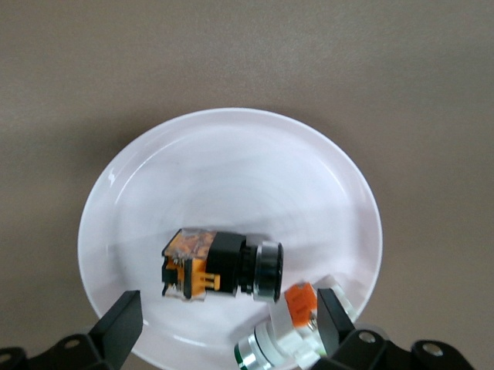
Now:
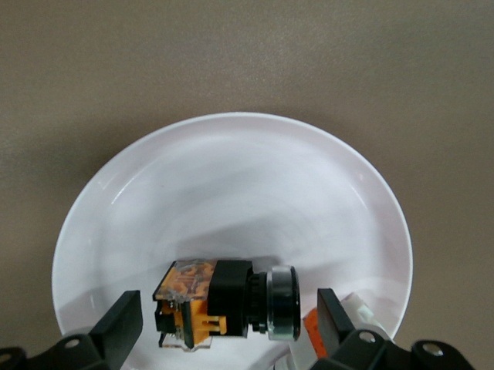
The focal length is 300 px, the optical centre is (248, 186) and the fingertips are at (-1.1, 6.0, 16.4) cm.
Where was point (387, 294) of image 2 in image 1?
[357, 277]
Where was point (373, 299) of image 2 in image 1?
[345, 281]
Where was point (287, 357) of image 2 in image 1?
[267, 322]
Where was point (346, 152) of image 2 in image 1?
[336, 152]
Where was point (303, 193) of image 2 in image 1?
[296, 183]
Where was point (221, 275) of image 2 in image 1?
[219, 243]
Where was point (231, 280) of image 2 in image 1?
[227, 248]
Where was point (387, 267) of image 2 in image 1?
[360, 255]
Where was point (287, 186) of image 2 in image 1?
[283, 176]
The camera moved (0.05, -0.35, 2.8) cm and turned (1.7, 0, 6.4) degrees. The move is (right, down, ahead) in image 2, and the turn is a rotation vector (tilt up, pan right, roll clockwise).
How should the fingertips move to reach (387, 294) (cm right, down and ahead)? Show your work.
Match in image 1: (357, 277)
Lens distortion: small
Corrected for the turn = (357, 277) rotated by (-1.7, 0, -6.4) degrees = (368, 274)
Shift in y = 274 - 294 = -20 px
Pixels from centre = 274 - 186 = 88 px
Depth = (focal length × move down - pixels from centre × move ahead) / shift = (300 × (-0.35) - 88 × 2.8) / (-20) = (-105 - 246.4) / (-20) = -351.4 / (-20) = 17.6 cm
Right of the camera = (x - centre x) × depth / focal length = (387 - 248) × 17.6 / 300 = 8.2 cm
Down from the camera = (y - centre y) × depth / focal length = (294 - 186) × 17.6 / 300 = 6.3 cm
Offset = (right, down, depth) - fingertips = (8.2, 6.3, 17.6) - (-1.1, 6.0, 16.4) = (9.3, 0.3, 1.2) cm
Between the fingers? no
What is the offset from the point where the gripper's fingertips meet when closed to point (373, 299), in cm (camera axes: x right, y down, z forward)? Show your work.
Match in image 1: (345, 281)
Lens distortion: small
Corrected for the turn = (345, 281) rotated by (-1.7, 0, -6.4) degrees = (356, 279)
Shift in y = 279 - 299 = -20 px
Pixels from centre = 279 - 186 = 93 px
Depth = (focal length × move down - pixels from centre × move ahead) / shift = (300 × (-0.35) - 93 × 2.8) / (-20) = (-105 - 260.4) / (-20) = -365.4 / (-20) = 18.3 cm
Right of the camera = (x - centre x) × depth / focal length = (373 - 248) × 18.3 / 300 = 7.6 cm
Down from the camera = (y - centre y) × depth / focal length = (299 - 186) × 18.3 / 300 = 6.9 cm
Offset = (right, down, depth) - fingertips = (7.6, 6.9, 18.3) - (-1.1, 6.0, 16.4) = (8.7, 0.9, 1.9) cm
Between the fingers? no
